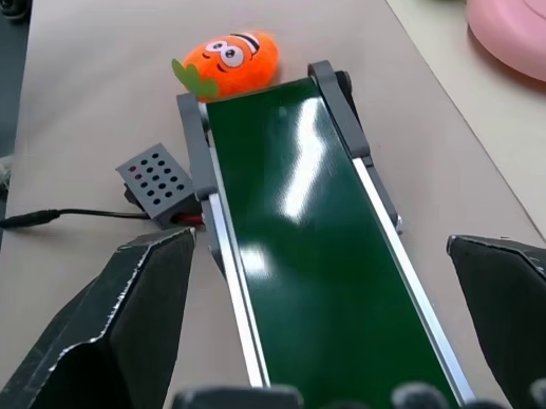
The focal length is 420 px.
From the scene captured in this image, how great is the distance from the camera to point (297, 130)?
26.0 centimetres

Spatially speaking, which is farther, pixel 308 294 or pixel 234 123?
pixel 234 123

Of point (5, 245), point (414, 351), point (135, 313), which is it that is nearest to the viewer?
point (135, 313)

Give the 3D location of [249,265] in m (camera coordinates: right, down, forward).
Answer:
(-0.011, 0.030, 0.210)

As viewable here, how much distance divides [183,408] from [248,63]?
0.33m

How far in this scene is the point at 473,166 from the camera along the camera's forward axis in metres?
0.31

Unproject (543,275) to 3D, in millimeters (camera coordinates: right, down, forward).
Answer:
(45, 12, 67)

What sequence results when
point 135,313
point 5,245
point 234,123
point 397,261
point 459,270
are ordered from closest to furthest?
point 135,313
point 459,270
point 397,261
point 234,123
point 5,245

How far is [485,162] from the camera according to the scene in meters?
0.31

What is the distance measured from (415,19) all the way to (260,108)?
0.789ft

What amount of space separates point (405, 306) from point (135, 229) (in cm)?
19.5

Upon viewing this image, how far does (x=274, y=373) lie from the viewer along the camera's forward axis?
0.18 m

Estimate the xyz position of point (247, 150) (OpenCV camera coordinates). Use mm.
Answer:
(-15, -33, 255)

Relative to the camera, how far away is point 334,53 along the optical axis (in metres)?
0.39

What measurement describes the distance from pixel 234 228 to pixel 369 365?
0.316ft

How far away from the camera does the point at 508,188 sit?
0.975 feet

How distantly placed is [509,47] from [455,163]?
0.12m

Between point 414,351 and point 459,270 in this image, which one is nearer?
point 459,270

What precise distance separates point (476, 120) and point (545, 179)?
0.07 meters

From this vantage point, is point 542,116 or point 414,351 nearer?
point 414,351

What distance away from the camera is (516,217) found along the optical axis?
28.2 cm

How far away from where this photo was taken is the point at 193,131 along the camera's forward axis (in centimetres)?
26.4

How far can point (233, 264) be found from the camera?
0.21 m
